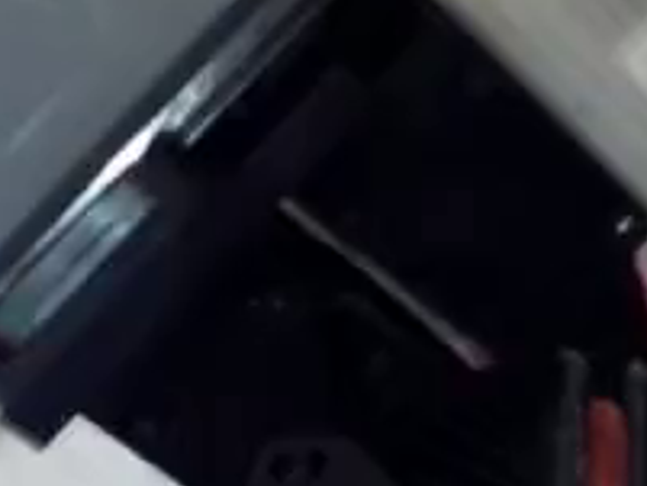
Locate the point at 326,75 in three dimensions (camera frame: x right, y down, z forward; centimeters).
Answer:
(0.1, -2.4, 17.2)

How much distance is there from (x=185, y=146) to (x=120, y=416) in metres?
0.049

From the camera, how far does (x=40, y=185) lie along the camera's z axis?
0.563 feet

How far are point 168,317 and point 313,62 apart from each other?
44 millimetres

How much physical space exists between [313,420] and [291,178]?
0.043 m

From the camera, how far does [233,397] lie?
0.637 feet

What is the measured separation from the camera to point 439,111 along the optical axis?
18.4cm

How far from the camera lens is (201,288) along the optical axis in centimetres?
18.3

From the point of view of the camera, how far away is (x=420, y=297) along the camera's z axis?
7.67 inches

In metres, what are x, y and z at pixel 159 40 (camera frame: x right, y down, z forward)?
(-0.020, -0.026, 0.164)

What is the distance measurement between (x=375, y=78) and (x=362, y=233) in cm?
2.5

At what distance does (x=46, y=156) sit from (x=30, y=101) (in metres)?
0.013

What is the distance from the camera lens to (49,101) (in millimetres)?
159

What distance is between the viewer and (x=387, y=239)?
0.625 ft

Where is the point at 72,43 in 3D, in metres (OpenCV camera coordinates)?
(-0.029, -0.024, 0.153)

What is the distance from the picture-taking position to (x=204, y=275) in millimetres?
181

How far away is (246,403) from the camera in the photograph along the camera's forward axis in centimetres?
19.4

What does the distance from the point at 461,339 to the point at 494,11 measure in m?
0.140
